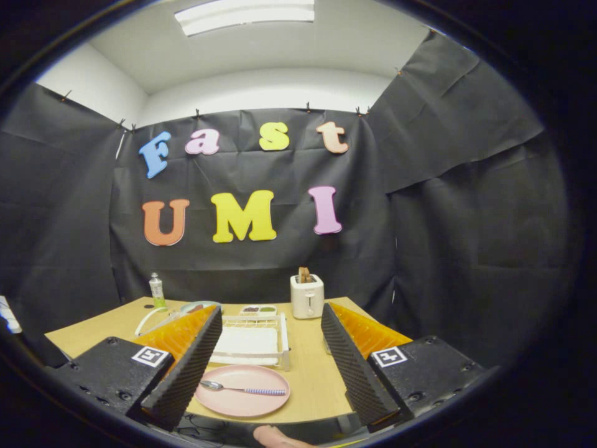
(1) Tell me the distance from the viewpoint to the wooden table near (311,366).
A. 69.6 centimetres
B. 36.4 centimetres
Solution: B
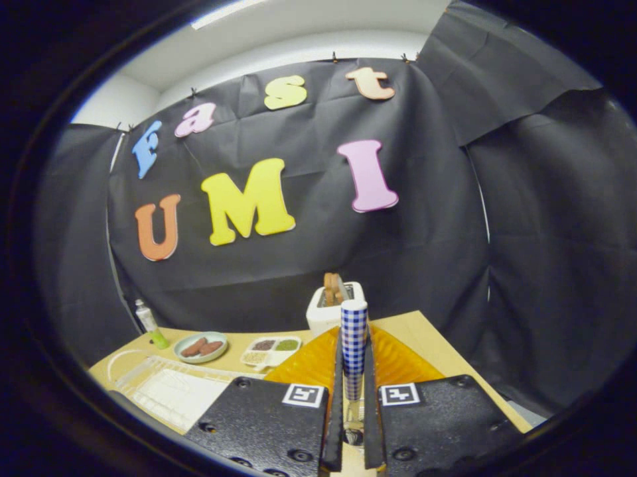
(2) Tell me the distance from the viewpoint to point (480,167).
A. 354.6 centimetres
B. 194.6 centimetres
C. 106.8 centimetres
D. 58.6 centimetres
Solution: D
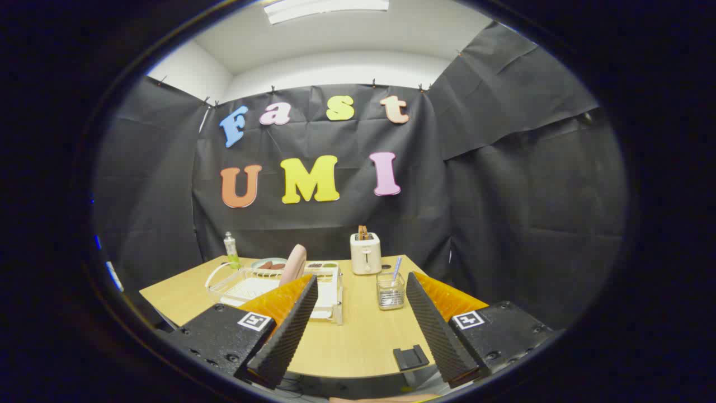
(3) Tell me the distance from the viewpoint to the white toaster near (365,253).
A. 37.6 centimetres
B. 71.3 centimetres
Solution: B
